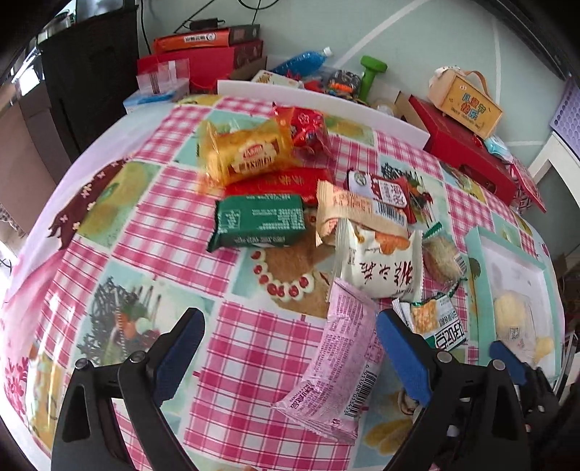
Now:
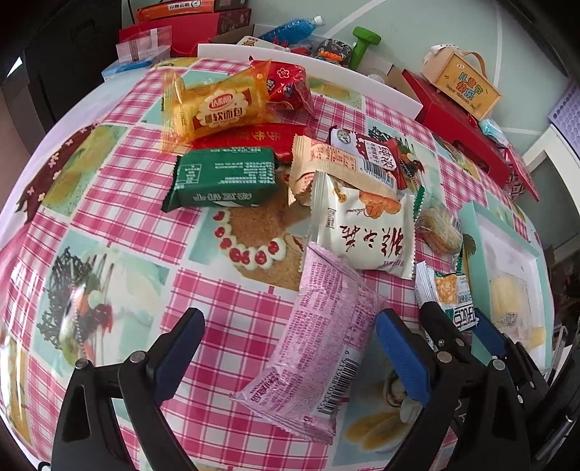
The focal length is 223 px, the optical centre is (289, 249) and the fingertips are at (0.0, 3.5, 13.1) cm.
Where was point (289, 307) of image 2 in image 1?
[319, 332]
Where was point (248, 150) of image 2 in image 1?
[279, 197]
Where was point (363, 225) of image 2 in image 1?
[379, 261]
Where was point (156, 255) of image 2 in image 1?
[201, 289]
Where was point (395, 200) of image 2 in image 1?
[405, 237]
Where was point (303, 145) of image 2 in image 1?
[326, 190]
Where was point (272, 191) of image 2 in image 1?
[302, 234]
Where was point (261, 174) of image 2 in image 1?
[293, 221]
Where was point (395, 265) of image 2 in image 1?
[406, 293]
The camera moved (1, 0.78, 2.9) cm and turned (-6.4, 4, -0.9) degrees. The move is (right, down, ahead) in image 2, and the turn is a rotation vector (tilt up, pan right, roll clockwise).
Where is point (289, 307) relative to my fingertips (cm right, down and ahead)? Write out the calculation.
Same point in image 1: (319, 332)
Lens distortion: too large to triangulate
Estimated depth ~ 13.9 cm
Right of the camera = (x - centre x) * depth / focal length = (289 - 289) * 13.9 / 223 = 0.0 cm
Down from the camera = (y - centre y) * depth / focal length = (307 - 249) * 13.9 / 223 = 3.6 cm
From the fingertips = (right, down, depth) - fingertips = (0.0, 3.6, 13.9) - (0.0, 3.5, 13.1) = (0.0, 0.1, 0.8) cm
Would the fingertips close on that exact spot? maybe
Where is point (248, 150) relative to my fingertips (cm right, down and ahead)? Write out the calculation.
Same point in image 1: (279, 197)
Lens distortion: too large to triangulate
Estimated depth ~ 15.0 cm
Right of the camera ~ -3.0 cm
Down from the camera ~ -7.2 cm
From the fingertips = (right, down, depth) - fingertips = (-3.0, -7.2, 15.0) - (0.0, 3.5, 13.1) = (-3.0, -10.7, 1.9) cm
Would the fingertips close on that exact spot? no
